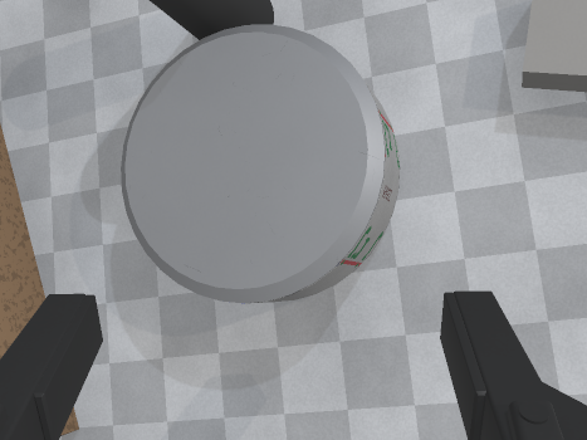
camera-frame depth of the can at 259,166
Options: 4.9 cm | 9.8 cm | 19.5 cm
19.5 cm
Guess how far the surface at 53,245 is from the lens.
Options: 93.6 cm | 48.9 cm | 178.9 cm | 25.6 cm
25.6 cm
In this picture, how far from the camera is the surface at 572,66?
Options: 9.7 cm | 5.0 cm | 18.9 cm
18.9 cm
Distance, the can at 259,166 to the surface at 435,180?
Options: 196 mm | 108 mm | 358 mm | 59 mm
59 mm
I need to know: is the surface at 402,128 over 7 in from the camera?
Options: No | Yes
Yes
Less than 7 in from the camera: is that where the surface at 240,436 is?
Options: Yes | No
No
